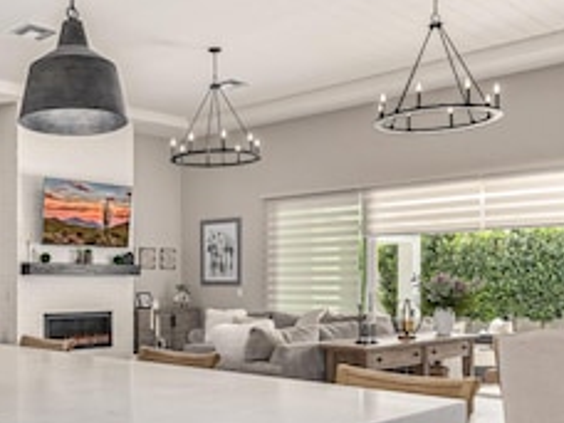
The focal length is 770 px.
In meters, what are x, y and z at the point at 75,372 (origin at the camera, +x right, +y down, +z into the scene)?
(-0.72, 0.57, 2.59)

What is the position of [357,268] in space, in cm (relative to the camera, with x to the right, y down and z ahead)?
(82, 69, 936)

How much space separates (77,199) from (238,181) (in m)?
2.51

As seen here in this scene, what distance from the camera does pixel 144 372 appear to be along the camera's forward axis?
2650mm

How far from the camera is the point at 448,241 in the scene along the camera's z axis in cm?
1184

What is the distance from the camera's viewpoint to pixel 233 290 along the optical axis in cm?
1052

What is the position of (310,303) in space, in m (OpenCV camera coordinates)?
(0.30, 1.15, 9.79)

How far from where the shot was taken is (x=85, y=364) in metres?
2.82

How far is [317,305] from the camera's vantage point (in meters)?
9.71

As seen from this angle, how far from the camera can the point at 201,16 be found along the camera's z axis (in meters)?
6.45

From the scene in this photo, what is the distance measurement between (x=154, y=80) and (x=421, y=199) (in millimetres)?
3179

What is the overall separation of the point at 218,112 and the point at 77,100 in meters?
7.45

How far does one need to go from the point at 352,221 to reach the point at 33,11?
490 centimetres

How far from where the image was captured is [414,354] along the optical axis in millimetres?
6937

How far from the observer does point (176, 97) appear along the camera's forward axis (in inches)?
363

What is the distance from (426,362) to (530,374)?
11.0 ft

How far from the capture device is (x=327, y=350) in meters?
6.64

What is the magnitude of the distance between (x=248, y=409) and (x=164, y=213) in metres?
9.15
